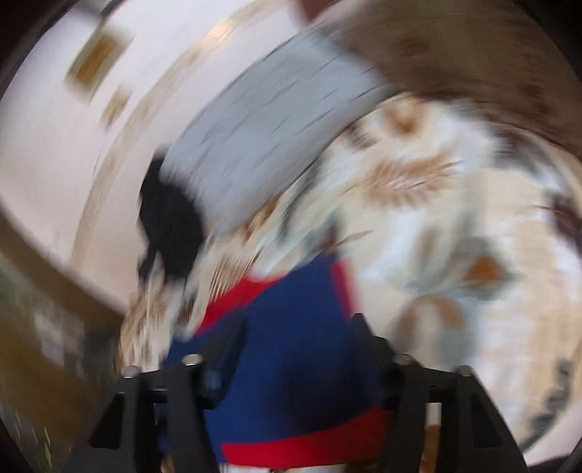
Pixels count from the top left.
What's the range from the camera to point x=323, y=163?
44.1 centimetres
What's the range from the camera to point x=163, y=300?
66.0 centimetres
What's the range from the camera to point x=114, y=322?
104.5 centimetres
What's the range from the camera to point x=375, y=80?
39.1 centimetres
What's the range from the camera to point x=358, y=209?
31.6 centimetres
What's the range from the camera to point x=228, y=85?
45.6 centimetres
